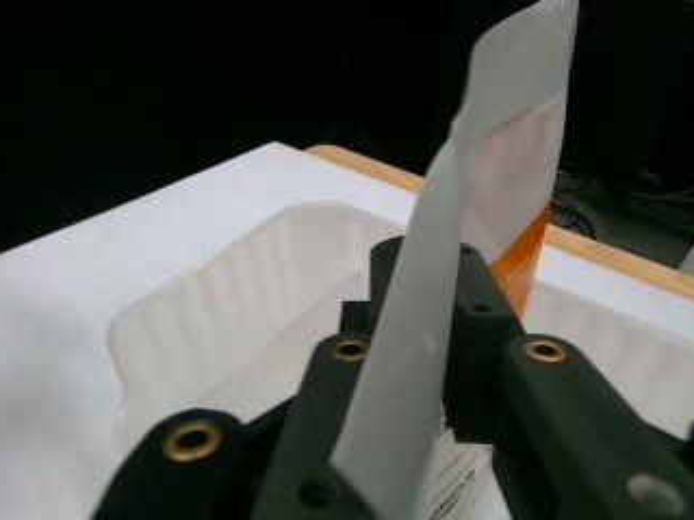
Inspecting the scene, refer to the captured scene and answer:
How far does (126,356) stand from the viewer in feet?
0.637

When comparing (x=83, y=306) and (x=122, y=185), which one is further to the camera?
(x=122, y=185)

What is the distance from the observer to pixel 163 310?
0.204 meters

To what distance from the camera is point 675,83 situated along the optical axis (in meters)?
1.213

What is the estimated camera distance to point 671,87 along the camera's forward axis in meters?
1.210

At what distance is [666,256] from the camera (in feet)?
4.677

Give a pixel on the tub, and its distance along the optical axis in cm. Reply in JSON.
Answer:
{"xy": [202, 315], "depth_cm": 21.8}

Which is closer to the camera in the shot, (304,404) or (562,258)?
(304,404)

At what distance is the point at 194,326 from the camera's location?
8.48 inches

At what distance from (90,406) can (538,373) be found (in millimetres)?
268

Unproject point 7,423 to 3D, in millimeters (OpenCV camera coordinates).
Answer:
(-178, 86, 258)

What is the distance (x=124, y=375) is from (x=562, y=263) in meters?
0.307

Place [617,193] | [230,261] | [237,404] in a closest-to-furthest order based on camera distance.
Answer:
[237,404] < [230,261] < [617,193]

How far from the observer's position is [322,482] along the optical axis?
5.2 cm

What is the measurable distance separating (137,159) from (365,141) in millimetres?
704

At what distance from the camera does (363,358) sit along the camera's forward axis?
7.5cm

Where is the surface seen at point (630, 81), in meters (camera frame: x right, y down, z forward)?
(0.844, -0.534, 1.344)

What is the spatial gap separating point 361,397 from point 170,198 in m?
0.417
